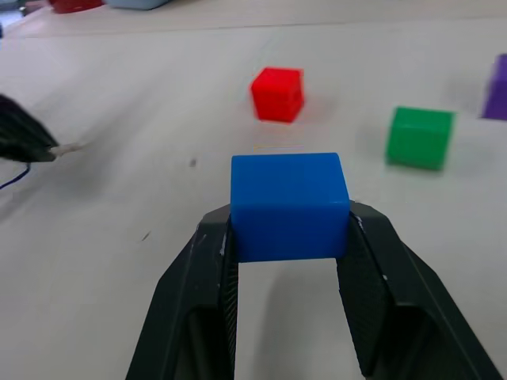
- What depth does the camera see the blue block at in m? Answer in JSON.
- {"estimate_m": 0.076}
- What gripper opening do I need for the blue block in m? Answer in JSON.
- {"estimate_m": 0.030}
